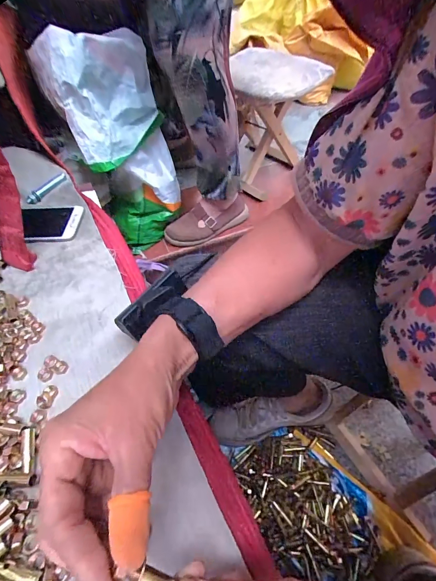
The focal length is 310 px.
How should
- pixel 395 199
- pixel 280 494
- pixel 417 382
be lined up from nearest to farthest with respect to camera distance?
pixel 395 199 → pixel 417 382 → pixel 280 494

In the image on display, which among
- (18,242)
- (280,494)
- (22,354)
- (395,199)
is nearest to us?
(395,199)

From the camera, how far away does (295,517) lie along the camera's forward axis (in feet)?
1.786

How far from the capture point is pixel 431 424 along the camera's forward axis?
0.256m

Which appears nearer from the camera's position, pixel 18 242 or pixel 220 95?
pixel 18 242

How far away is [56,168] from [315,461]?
2.344 feet

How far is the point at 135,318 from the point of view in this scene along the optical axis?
26.8cm

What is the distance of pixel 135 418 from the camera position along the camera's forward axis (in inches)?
7.44

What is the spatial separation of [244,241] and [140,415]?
187 mm

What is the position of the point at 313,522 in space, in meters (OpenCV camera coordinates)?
(0.166, 0.406, 0.547)

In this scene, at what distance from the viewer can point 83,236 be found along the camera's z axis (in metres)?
0.437

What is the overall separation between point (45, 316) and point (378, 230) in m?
0.349

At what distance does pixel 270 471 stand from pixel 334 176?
55.9 cm

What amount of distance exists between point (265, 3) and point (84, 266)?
6.814ft

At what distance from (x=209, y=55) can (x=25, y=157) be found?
36.0 centimetres

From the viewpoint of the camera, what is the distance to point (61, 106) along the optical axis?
589 millimetres

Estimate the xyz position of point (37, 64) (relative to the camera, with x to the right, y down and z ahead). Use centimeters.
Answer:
(-34.4, -43.1, 59.7)

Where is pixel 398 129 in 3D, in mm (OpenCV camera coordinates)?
(113, -102, 197)

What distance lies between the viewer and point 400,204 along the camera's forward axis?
233 mm

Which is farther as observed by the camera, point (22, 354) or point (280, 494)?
point (280, 494)

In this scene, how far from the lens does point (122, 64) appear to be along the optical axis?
2.092 feet

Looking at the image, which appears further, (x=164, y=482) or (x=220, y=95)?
(x=220, y=95)

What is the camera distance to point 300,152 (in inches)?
43.21
